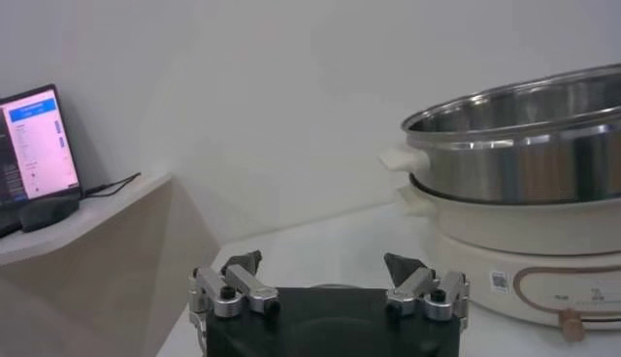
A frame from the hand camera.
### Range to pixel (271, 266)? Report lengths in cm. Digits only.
63.2

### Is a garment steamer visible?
no

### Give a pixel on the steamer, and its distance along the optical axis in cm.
(524, 146), 27.5cm

